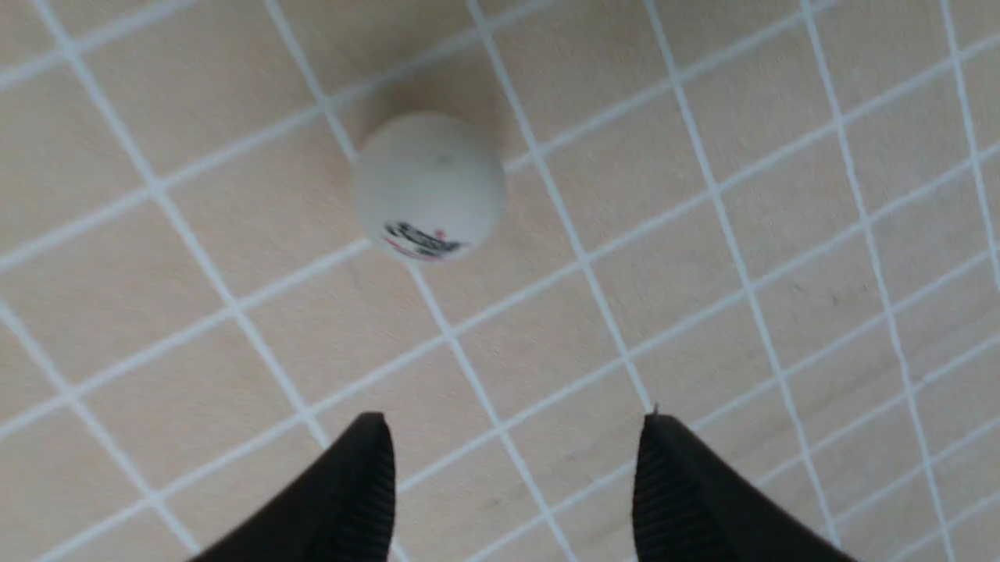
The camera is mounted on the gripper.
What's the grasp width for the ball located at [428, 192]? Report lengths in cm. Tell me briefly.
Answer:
To grasp the ball located at [428, 192], the gripper must open about 4 centimeters.
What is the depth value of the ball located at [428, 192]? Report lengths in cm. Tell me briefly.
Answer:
The ball located at [428, 192] is at a depth of 17 centimeters.
